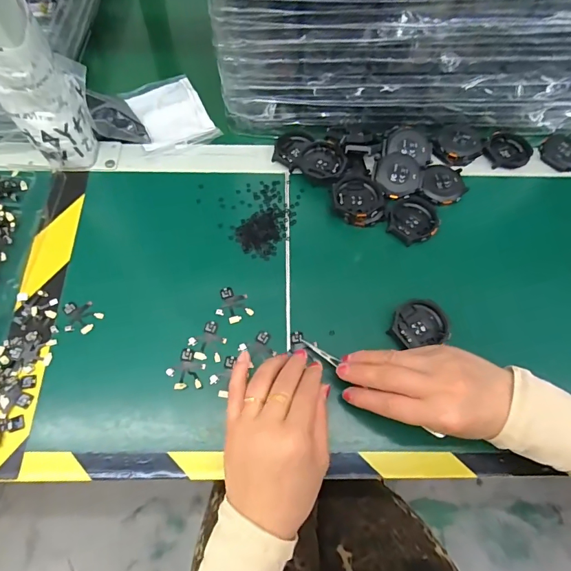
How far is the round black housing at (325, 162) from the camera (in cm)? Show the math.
Opposite edges: (297, 162), (347, 162)
True span: about 5.4 cm
Span in pixels = 347 - 297 = 50 px
Focal length: about 400 px
Distance from the camera = focal length * true span / span in pixels = 400 * 5.4 / 50 = 43.2 cm
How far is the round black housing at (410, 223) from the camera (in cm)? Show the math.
Opposite edges: (387, 220), (439, 220)
True span: about 5.3 cm
Span in pixels = 439 - 387 = 52 px
Distance from the camera = focal length * true span / span in pixels = 400 * 5.3 / 52 = 40.8 cm
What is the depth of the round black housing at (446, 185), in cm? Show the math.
Opposite edges: (420, 188), (467, 188)
True span: about 4.9 cm
Span in pixels = 467 - 420 = 47 px
Distance from the camera = focal length * true span / span in pixels = 400 * 4.9 / 47 = 41.7 cm
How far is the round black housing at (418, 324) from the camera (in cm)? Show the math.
Opposite edges: (387, 331), (449, 330)
True span: about 5.6 cm
Span in pixels = sqrt((449 - 387)^2 + (331 - 330)^2) = 62 px
Distance from the camera = focal length * true span / span in pixels = 400 * 5.6 / 62 = 36.1 cm
